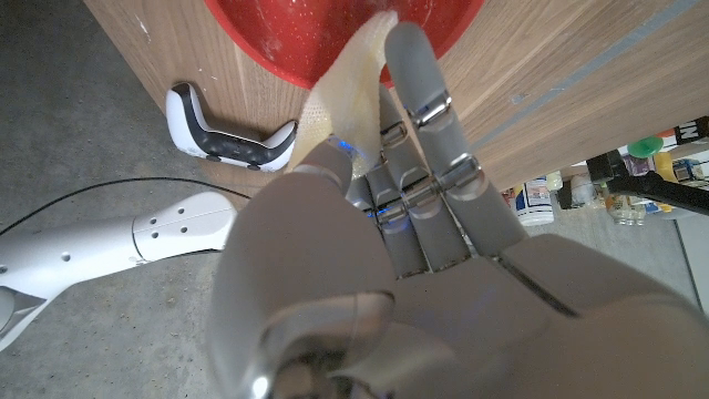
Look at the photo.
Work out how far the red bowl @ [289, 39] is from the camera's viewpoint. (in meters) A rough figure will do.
Its depth is about 0.18 meters.
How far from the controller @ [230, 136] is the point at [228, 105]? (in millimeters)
About 35 millimeters apart.
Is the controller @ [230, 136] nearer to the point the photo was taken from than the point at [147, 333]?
Yes
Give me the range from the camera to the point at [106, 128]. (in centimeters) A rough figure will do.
Estimated at 74 centimeters.
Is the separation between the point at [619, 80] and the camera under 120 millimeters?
No
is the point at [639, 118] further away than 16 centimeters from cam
Yes
